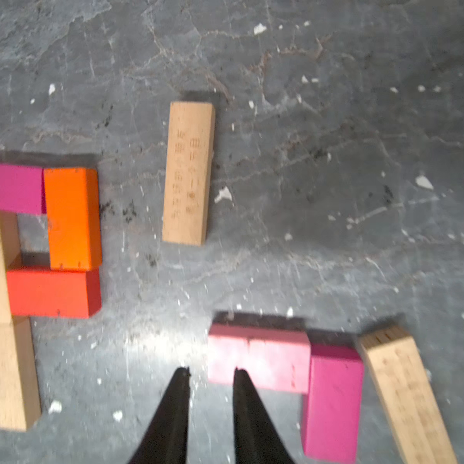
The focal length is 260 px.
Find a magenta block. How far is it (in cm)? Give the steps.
Position in the image: (329, 429)
Edge pixels: (303, 401), (360, 407)
Apparent size = √((360 - 303)² + (407 - 401)²) = 57 px
True size ≈ 3.1 cm
Distance = focal length · true size / apparent size = 260 · 3.1 / 57 = 14.1 cm
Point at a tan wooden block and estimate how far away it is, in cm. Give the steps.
Position in the image: (193, 116)
Edge pixels: (166, 171), (210, 174)
Apparent size = √((210 - 166)² + (174 - 171)²) = 44 px
True size ≈ 2.6 cm
Distance = focal length · true size / apparent size = 260 · 2.6 / 44 = 15.4 cm
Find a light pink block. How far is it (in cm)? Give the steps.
Position in the image: (272, 353)
Edge pixels: (208, 354), (309, 363)
Apparent size = √((309 - 208)² + (363 - 354)²) = 101 px
True size ≈ 5.9 cm
Distance = focal length · true size / apparent size = 260 · 5.9 / 101 = 15.2 cm
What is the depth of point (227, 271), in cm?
16.7
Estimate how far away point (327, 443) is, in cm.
15.2
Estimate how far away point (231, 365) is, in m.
0.157
